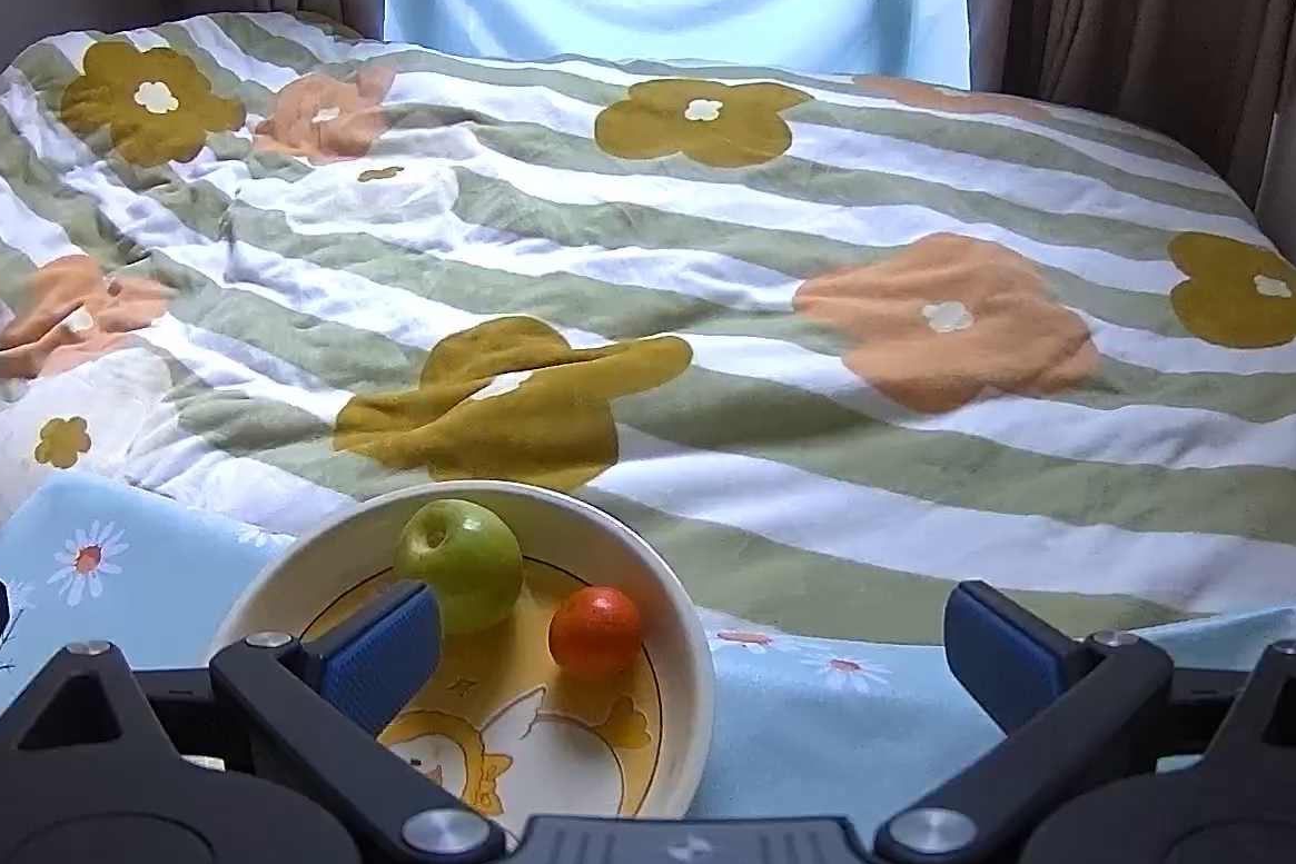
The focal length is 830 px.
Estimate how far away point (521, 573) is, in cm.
31.8
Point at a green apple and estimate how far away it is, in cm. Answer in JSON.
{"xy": [456, 546], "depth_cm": 30.4}
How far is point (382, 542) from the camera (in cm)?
34.5
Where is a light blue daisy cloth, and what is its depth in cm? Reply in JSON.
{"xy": [821, 727], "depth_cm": 29.8}
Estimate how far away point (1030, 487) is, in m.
0.605
